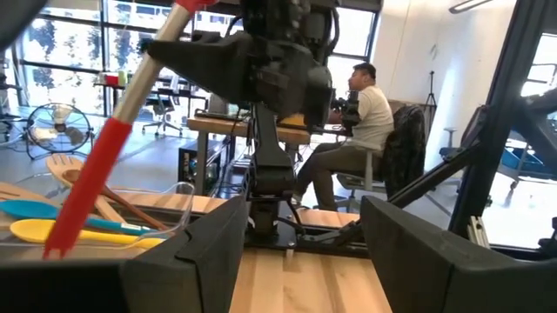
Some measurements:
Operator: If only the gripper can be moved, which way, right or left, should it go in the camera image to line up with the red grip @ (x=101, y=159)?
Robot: Left.
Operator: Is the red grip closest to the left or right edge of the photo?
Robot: Left.
